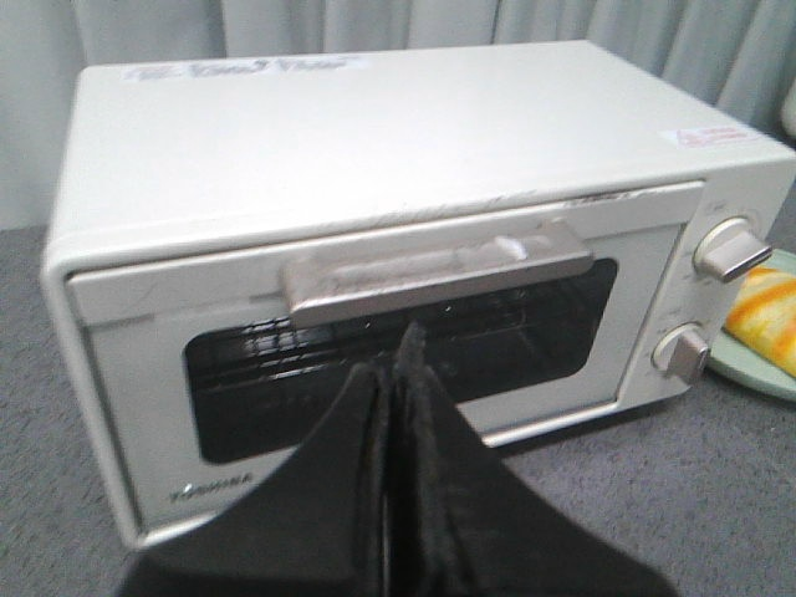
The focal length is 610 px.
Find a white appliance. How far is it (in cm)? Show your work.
Pixel: (537, 202)
Edge pixels: (55, 324), (747, 128)
Apparent size = √((747 - 55)² + (324 - 128)²) = 719 px
True size ≈ 35.6 cm
Depth = focal length · true size / apparent size = 610 · 35.6 / 719 = 30.2 cm
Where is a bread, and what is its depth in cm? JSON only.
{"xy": [761, 320], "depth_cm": 48.1}
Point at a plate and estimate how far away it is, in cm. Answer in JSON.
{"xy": [734, 361], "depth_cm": 48.5}
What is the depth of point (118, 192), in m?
0.251
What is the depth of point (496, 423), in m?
0.372
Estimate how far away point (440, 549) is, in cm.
6.5
